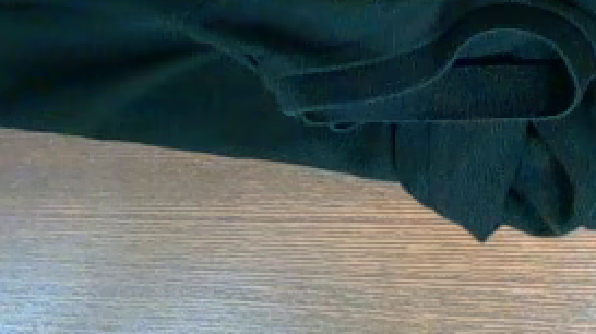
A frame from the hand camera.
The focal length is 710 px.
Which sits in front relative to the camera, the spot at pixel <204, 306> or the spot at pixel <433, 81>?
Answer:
spot at pixel <433, 81>
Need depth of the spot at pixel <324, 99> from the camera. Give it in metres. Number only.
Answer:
0.285
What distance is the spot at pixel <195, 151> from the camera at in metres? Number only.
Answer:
0.362
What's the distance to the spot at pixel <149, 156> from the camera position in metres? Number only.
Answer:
0.383
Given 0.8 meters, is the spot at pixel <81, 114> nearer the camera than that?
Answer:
yes
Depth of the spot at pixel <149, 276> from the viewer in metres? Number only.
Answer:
0.394
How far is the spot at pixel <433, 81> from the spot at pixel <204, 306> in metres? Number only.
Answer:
0.182
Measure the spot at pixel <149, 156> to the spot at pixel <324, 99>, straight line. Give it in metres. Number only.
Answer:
0.132
